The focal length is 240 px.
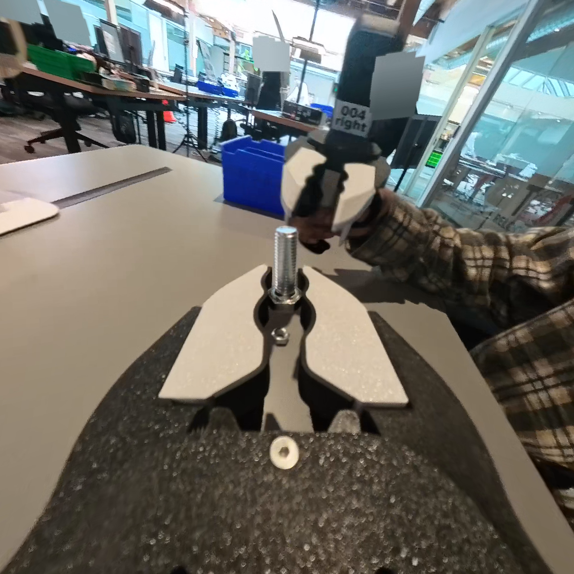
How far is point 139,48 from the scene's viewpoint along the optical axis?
265.6 centimetres

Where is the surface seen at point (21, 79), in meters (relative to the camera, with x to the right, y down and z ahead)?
(-1.990, -1.561, 1.808)

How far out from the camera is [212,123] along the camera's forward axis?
15.911ft

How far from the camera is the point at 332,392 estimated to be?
0.218 ft

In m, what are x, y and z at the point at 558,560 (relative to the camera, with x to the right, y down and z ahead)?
(0.175, 0.177, 0.156)

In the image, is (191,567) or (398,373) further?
(398,373)

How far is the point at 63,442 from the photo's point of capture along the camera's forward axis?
146mm

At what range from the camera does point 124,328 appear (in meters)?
0.22

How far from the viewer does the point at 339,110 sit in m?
0.23

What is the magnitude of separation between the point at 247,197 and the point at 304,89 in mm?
4070

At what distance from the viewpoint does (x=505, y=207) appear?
8.955 feet

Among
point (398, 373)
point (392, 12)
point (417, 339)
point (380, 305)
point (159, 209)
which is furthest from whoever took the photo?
point (392, 12)

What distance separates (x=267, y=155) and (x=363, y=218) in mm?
453

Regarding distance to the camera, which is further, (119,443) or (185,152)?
(185,152)

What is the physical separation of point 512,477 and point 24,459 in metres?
0.34

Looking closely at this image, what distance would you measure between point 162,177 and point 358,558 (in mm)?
642

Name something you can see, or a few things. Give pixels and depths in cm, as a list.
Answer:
- silver bolt [285, 268]: 10.3 cm
- plaid sleeve [450, 257]: 32.0 cm
- small nut [280, 336]: 25.1 cm
- grey table [124, 264]: 28.3 cm
- blue bin [253, 177]: 47.1 cm

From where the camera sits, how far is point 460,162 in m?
3.45
